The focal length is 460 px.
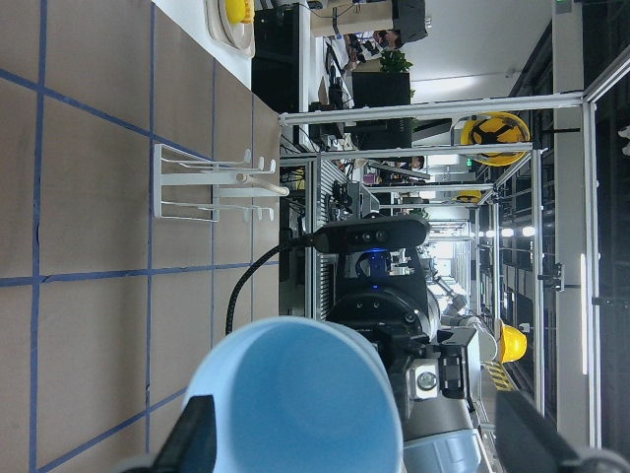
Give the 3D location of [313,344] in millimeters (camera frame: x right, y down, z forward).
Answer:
(-2, 49, 213)

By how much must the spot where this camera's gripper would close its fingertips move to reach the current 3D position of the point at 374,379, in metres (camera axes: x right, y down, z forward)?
(0.013, 0.007, 0.049)

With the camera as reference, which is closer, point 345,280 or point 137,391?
point 345,280

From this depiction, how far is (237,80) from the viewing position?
116.6cm

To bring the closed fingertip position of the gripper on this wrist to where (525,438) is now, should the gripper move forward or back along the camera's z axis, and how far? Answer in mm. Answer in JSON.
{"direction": "back", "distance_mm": 36}

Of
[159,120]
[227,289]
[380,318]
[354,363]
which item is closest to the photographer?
[354,363]

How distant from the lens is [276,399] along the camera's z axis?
0.211m

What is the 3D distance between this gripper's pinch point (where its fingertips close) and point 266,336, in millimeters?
54

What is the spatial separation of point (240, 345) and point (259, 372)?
26 millimetres

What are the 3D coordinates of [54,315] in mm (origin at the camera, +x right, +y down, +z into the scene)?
(-342, 101, 593)

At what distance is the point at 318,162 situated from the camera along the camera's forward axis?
2.101 m

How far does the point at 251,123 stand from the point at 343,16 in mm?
1290

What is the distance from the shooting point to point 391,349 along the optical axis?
0.280 metres

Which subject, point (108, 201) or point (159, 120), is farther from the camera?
point (159, 120)

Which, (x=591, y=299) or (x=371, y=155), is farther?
(x=371, y=155)

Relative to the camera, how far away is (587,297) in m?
1.365

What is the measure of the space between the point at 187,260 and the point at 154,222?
5.48 inches

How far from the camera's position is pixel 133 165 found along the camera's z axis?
29.56 inches

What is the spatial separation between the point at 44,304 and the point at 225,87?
0.699m

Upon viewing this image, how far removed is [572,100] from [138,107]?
116.0 cm

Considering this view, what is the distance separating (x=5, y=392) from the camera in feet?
1.711

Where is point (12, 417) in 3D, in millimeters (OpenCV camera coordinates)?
(-357, 209, 530)

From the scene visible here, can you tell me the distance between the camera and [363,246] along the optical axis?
331 millimetres

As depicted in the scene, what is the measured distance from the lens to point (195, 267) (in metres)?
0.955

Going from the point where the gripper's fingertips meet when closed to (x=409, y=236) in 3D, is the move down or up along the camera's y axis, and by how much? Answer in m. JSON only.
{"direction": "up", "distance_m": 0.059}

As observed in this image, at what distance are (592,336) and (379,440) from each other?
1419mm

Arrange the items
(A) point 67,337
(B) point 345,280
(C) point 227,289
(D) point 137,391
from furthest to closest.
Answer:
(C) point 227,289
(D) point 137,391
(A) point 67,337
(B) point 345,280
